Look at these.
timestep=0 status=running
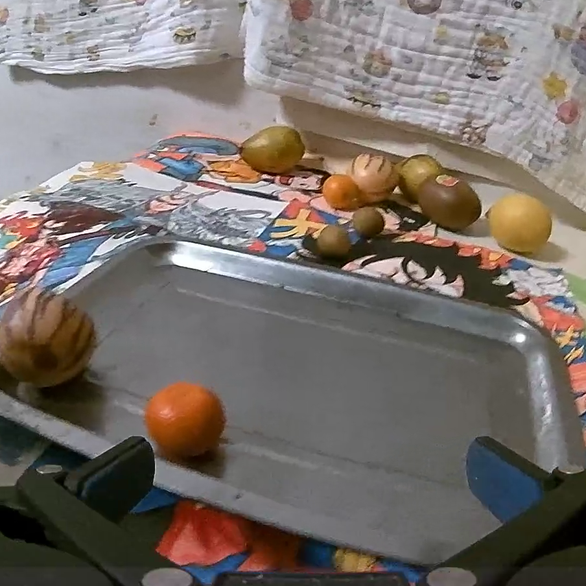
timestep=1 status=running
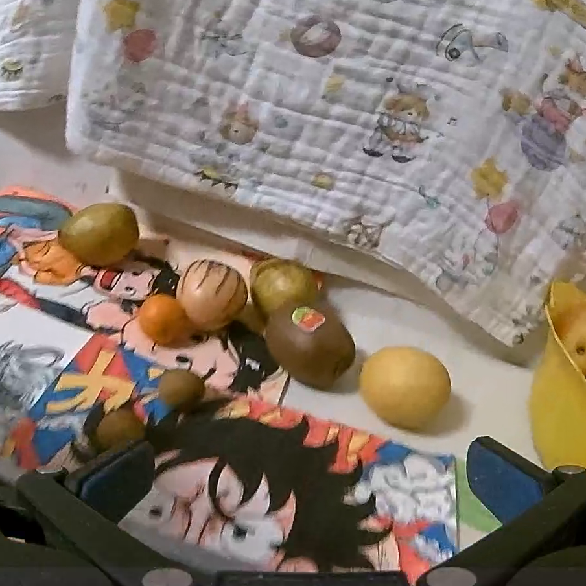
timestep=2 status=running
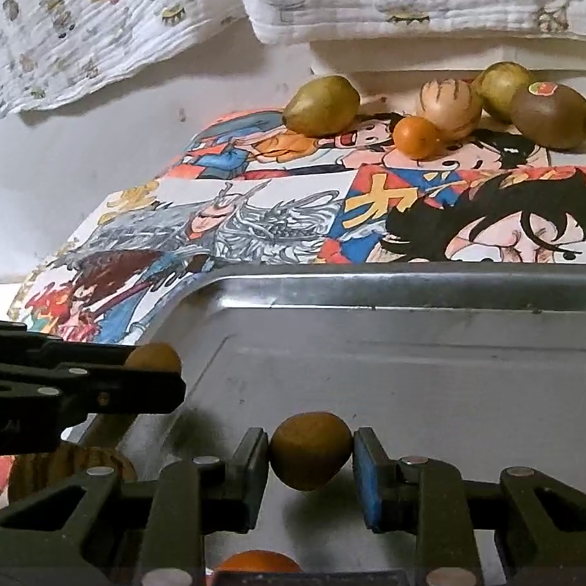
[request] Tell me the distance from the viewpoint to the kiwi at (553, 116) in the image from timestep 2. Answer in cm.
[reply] about 28.7 centimetres
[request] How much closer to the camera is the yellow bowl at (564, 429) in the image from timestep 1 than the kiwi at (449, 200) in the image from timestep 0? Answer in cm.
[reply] 14.8 centimetres
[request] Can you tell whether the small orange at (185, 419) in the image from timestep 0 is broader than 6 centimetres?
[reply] no
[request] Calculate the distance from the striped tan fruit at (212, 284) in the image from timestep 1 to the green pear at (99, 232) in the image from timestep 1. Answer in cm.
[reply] about 12.0 centimetres
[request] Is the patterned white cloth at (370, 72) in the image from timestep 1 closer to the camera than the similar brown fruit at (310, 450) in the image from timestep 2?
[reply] no
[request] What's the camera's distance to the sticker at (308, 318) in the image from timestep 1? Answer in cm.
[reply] about 32.9 centimetres
